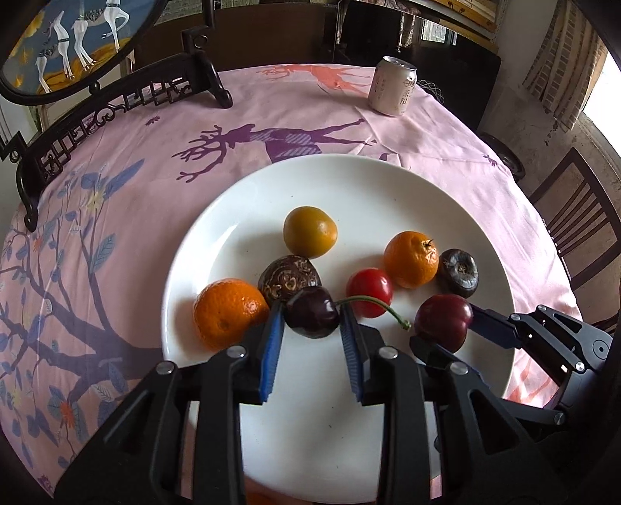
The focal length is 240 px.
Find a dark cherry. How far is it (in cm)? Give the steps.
Position in the image: (312, 317)
Edges: (289, 326), (333, 301)
Apparent span = √((333 - 289)² + (326 - 301)²) = 51 px
Actual span ≈ 2.5 cm
Depth = focal length × actual span / apparent span = 240 × 2.5 / 51 = 11.8 cm
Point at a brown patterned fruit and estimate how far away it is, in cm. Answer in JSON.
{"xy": [289, 278], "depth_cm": 14.2}
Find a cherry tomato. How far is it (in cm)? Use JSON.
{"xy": [369, 291], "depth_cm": 13.9}
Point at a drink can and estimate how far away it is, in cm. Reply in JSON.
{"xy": [392, 86], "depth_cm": 27.5}
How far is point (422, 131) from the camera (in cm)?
29.0
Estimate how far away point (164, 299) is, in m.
0.119
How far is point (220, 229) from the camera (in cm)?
15.8
